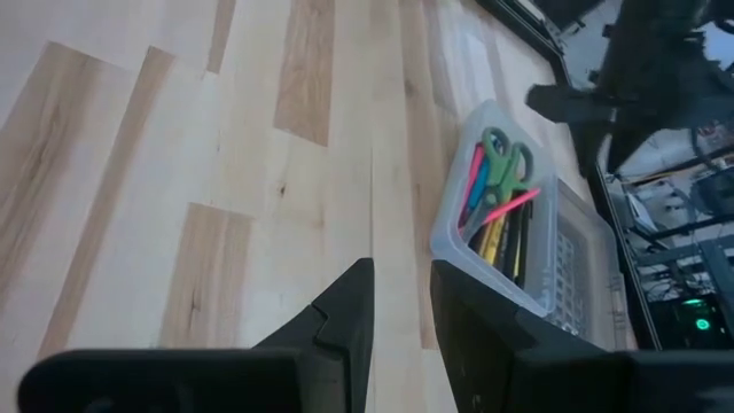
**Question:** Depth ordering question: the spot at pixel (515,39) in front of the spot at pixel (676,306) relative to the camera?
**Answer:** yes

**Question:** The spot at pixel (428,95) closer than 30cm to the lens?
**Answer:** no

**Question:** Who's closer to the camera, the spot at pixel (88,217) or the spot at pixel (484,64)? Answer in a sentence.
**Answer:** I'd say the spot at pixel (88,217).

**Question:** Camera distance of the spot at pixel (342,195)? Tell me briefly.
**Answer:** Roughly 29cm.

